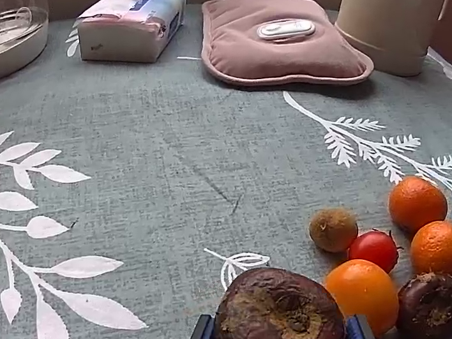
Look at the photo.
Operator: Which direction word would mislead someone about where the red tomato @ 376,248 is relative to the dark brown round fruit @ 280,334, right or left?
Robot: left
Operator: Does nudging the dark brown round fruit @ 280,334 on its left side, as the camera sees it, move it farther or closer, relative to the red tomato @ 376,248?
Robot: closer
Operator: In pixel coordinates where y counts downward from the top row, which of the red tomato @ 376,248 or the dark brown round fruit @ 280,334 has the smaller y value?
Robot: the red tomato
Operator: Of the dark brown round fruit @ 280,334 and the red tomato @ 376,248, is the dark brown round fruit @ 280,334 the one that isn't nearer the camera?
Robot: no
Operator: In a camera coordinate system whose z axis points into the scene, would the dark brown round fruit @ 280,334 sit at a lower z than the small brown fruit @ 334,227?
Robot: yes
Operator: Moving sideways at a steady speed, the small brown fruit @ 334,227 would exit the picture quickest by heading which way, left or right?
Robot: right
